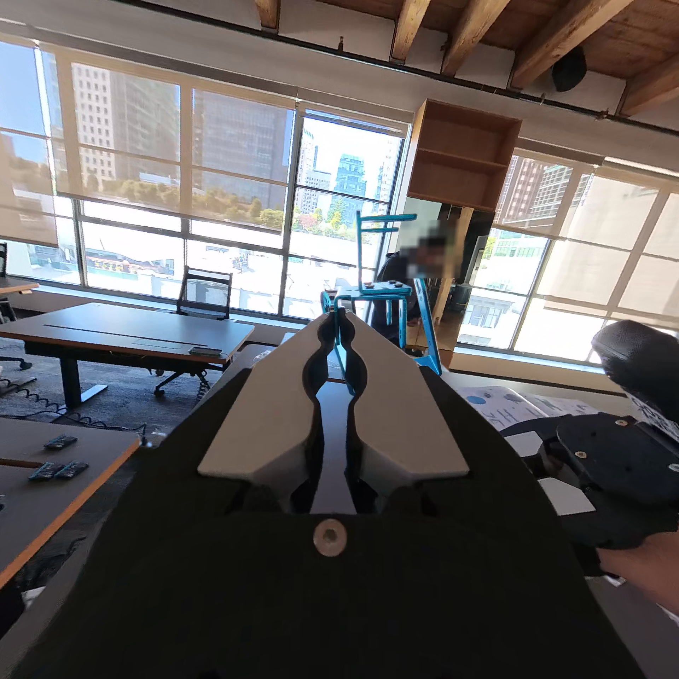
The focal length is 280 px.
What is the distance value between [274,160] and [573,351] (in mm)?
4841

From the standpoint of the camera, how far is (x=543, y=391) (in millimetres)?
852

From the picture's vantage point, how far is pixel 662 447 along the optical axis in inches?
7.01

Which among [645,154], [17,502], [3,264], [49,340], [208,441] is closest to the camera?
[208,441]

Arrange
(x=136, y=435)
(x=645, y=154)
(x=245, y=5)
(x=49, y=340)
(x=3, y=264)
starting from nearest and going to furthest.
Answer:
(x=136, y=435) < (x=49, y=340) < (x=3, y=264) < (x=245, y=5) < (x=645, y=154)

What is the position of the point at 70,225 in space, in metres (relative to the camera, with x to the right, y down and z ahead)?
(-3.169, -1.341, 3.361)

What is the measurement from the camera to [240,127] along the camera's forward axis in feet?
10.230

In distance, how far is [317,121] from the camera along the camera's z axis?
313.3 cm

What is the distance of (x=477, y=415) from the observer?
0.078 m

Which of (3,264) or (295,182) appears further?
(295,182)

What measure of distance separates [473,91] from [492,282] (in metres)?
2.108

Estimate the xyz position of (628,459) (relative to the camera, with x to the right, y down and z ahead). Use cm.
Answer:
(18.2, 7.6, 17.9)

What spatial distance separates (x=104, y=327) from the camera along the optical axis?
1742 mm

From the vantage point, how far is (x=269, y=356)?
0.101 m

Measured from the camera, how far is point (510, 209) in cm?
345.7

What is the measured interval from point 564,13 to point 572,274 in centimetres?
269.2

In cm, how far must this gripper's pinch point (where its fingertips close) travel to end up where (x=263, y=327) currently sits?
354.7

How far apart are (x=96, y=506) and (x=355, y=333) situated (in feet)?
6.269

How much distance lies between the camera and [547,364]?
12.864ft

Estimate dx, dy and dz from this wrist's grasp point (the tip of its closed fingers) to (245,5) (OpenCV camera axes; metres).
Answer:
(-0.853, -3.007, 2.427)

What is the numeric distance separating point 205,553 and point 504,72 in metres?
4.220

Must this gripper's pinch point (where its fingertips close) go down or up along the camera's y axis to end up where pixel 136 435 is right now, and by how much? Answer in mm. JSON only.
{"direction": "down", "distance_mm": 320}

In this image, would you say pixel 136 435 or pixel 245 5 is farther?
pixel 245 5

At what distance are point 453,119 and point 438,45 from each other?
653 millimetres

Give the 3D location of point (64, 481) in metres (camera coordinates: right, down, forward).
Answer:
(-0.686, 0.355, 0.710)

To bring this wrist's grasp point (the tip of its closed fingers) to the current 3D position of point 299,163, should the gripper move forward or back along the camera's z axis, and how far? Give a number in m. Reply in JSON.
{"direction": "forward", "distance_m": 3.121}
